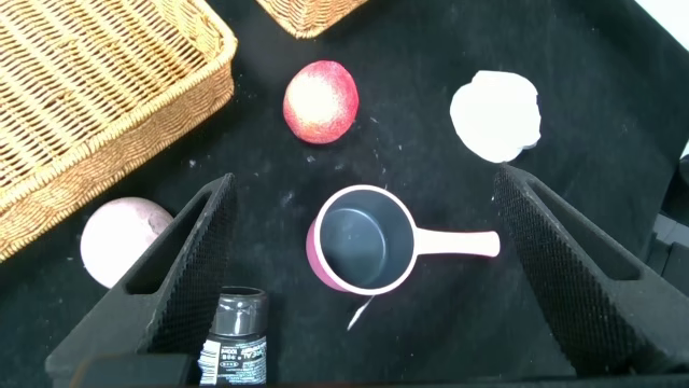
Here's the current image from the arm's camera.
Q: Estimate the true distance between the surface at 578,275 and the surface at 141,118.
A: Roughly 263 millimeters.
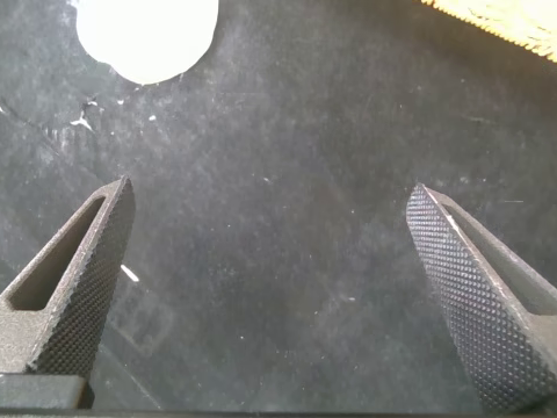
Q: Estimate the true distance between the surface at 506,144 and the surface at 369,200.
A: Roughly 79 millimeters.
